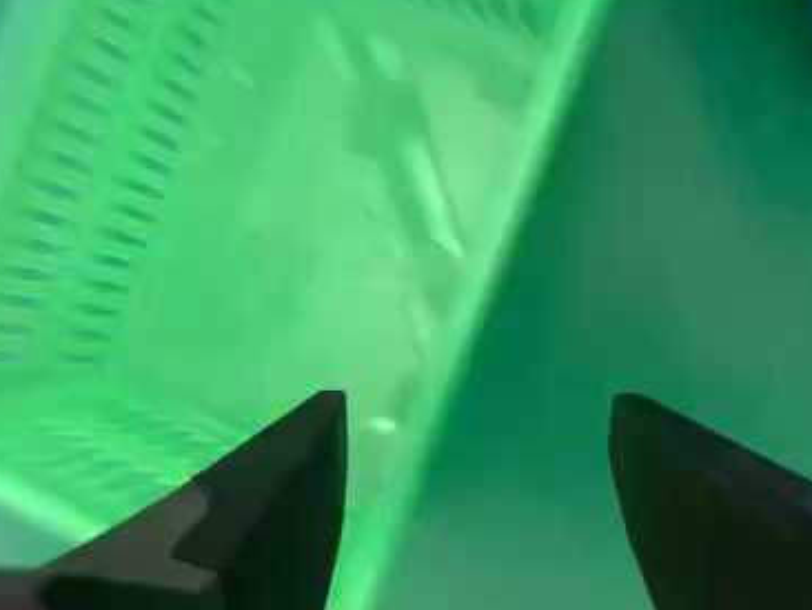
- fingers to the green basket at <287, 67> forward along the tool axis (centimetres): 10
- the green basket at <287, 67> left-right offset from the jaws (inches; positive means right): -2
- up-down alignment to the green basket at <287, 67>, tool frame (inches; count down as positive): -2
